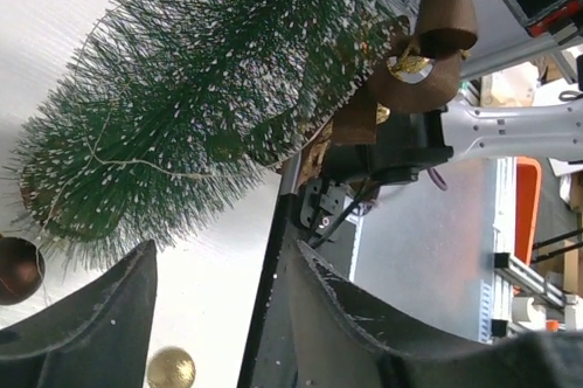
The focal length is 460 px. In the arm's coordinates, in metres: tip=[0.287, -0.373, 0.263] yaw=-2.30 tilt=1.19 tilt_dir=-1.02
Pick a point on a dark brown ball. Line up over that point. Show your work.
Dark brown ball: at (8, 268)
Spot straight below the gripper: (42, 275)
Gap right in the picture ≈ -0.024 m
Gap up in the picture ≈ 0.004 m
Picture right, in the arm's axes = (cos(yaw), sin(yaw)) = (cos(-2.30), sin(-2.30)) = (-0.666, -0.746)
Picture up, in the arm's axes = (-sin(yaw), cos(yaw)) = (0.746, -0.666)
Move = gap right × picture right + gap up × picture up = -0.024 × (-0.666, -0.746) + 0.004 × (0.746, -0.666) = (0.019, 0.015) m
Goal = tip + move = (0.287, -0.373) + (0.019, 0.015) = (0.306, -0.358) m
Distance to move = √(0.019² + 0.015²) = 0.024 m
Already lined up (within 0.02 m)? 0.024 ≥ 0.02, so no
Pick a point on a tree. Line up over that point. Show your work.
Tree: at (248, 28)
Spot straight below the gripper: (42, 275)
Gap right in the picture ≈ 0.022 m
Gap up in the picture ≈ 0.094 m
Picture right, in the arm's axes = (cos(yaw), sin(yaw)) = (cos(-2.30), sin(-2.30)) = (-0.666, -0.746)
Picture up, in the arm's axes = (-sin(yaw), cos(yaw)) = (0.746, -0.666)
Move = gap right × picture right + gap up × picture up = 0.022 × (-0.666, -0.746) + 0.094 × (0.746, -0.666) = (0.055, -0.079) m
Goal = tip + move = (0.287, -0.373) + (0.055, -0.079) = (0.342, -0.452) m
Distance to move = √(0.055² + (-0.079)²) = 0.096 m
Already lined up (within 0.02 m)? 0.096 ≥ 0.02, so no
